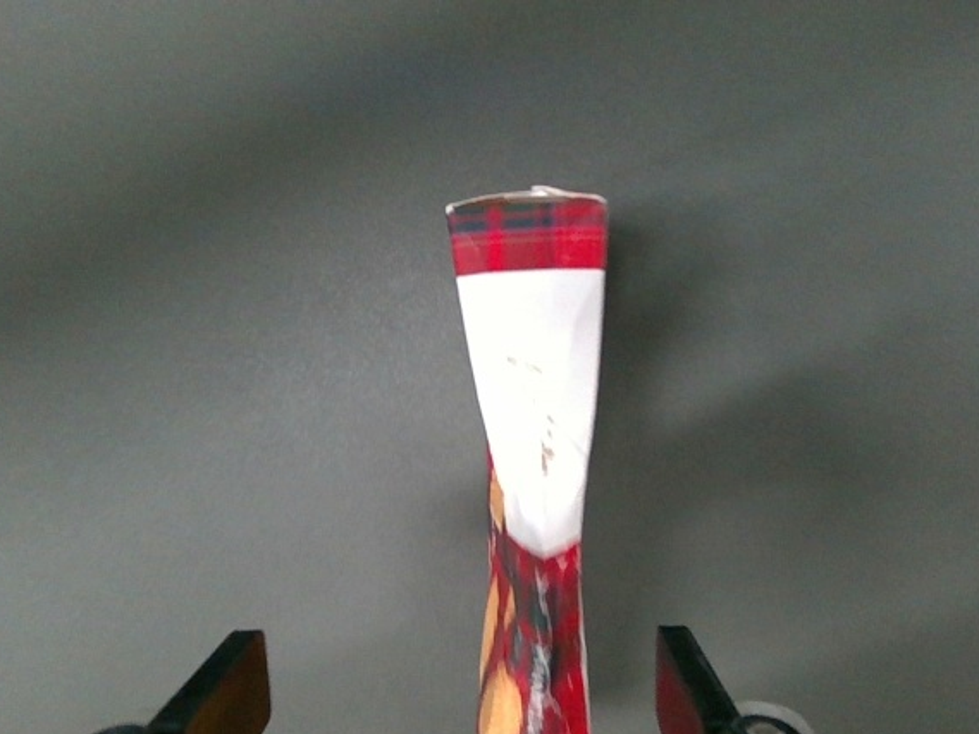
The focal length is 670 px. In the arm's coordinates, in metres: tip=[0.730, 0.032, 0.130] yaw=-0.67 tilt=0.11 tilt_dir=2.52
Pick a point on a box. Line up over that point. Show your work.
Box: pixel (534, 430)
Where the gripper would land: (506, 494)
Error right in the picture ≈ 0.018 m
Error up in the picture ≈ 0.046 m
Picture right, in the arm's axes = (cos(yaw), sin(yaw)) = (cos(-0.67), sin(-0.67)) = (0.784, -0.621)
Picture up, in the arm's axes = (-sin(yaw), cos(yaw)) = (0.621, 0.784)
Move = error right × picture right + error up × picture up = 0.018 × (0.784, -0.621) + 0.046 × (0.621, 0.784) = (0.043, 0.025) m
New position = tip + move = (0.730, 0.032) + (0.043, 0.025) = (0.773, 0.057) m
Distance to move = √(0.043² + 0.025²) = 0.050 m
Lined up before moving (within 0.02 m)? 0.050 ≥ 0.02, so no
